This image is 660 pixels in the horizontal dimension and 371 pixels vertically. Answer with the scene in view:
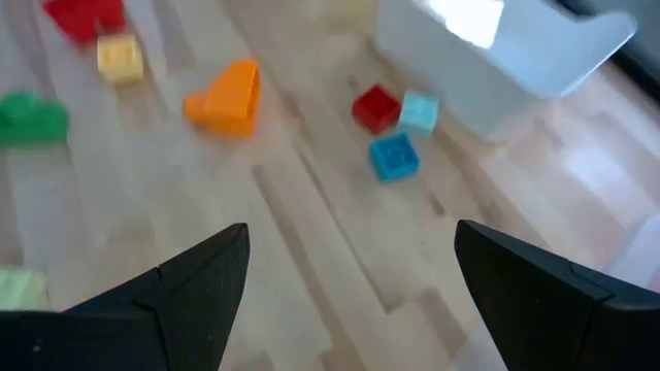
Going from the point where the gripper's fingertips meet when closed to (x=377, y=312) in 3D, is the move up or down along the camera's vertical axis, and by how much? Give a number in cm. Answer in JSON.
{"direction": "down", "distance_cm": 7.6}

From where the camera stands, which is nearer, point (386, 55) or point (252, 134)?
point (252, 134)

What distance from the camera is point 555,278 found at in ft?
0.220

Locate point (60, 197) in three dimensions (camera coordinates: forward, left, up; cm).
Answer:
(26.7, 21.5, -1.1)

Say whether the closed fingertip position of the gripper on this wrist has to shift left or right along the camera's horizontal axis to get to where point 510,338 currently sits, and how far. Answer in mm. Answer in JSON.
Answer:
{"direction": "right", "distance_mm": 34}

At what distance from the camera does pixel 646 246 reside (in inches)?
4.73

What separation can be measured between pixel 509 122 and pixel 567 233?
0.106 metres

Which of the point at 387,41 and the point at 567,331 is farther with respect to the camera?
the point at 387,41

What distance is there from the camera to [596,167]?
1.018 feet

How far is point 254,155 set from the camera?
0.294 m

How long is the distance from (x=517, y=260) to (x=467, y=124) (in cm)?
26.1

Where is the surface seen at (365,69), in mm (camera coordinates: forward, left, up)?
(343, -38, 117)

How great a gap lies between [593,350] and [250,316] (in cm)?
21.7

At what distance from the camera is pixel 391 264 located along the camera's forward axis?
0.261 metres

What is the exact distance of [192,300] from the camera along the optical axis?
7.0 centimetres

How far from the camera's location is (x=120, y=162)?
0.929ft

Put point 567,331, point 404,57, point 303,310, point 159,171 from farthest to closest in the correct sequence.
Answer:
1. point 404,57
2. point 159,171
3. point 303,310
4. point 567,331

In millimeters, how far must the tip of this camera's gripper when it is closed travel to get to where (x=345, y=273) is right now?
155

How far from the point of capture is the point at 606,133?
32.8 cm

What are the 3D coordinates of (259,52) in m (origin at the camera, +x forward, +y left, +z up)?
(0.345, 0.071, 0.136)

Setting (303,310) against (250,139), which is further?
(250,139)

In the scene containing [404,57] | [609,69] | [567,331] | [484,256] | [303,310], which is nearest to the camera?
[567,331]

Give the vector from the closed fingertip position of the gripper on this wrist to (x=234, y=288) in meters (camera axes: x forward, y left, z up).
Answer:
(-0.016, 0.037, -0.010)

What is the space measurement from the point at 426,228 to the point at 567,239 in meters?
0.120

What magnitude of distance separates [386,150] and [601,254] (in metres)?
0.197

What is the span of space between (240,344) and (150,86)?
0.248 meters

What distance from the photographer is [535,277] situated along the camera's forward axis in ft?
0.236
